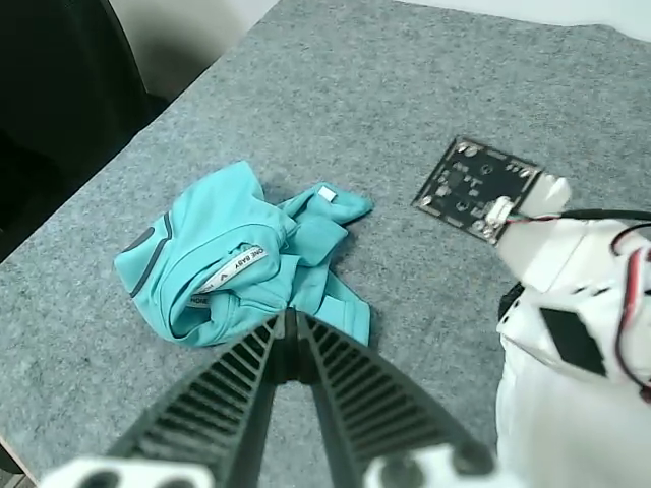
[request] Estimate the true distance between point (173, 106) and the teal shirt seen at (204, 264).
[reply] ~266 mm.
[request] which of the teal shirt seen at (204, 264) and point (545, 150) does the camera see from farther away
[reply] Point (545, 150).
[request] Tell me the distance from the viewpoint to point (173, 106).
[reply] ~514 mm.
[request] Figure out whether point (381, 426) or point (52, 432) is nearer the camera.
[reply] Point (381, 426).
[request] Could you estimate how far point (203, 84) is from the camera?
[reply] ~526 mm.
